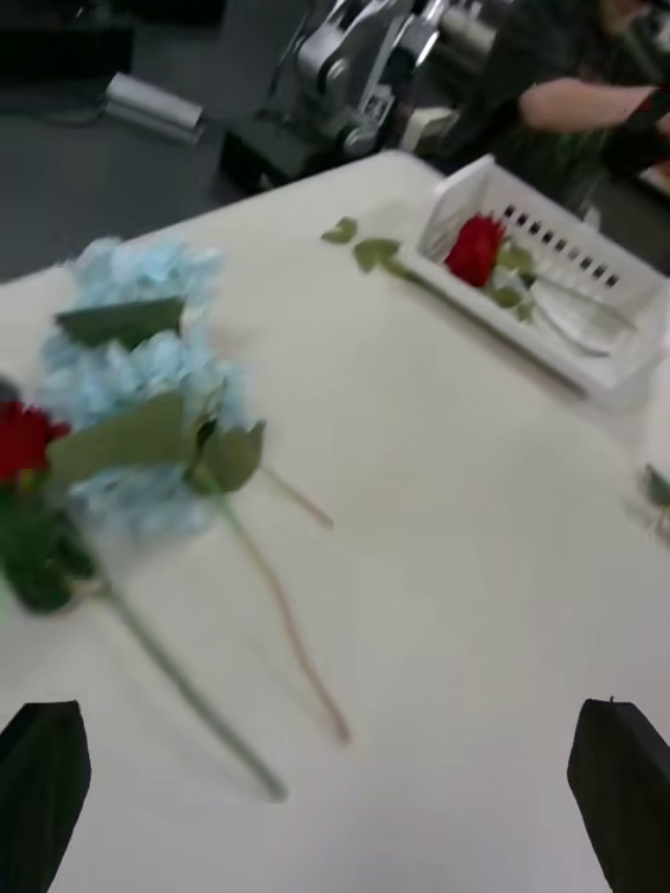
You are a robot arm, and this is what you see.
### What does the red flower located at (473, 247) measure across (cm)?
Approx. 6.1 centimeters.

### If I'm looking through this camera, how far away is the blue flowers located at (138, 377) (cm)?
Approx. 36.9 centimeters.

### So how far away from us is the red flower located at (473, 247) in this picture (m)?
Approx. 0.753 meters.

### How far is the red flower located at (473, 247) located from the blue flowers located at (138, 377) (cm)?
Approx. 55.3 centimeters.

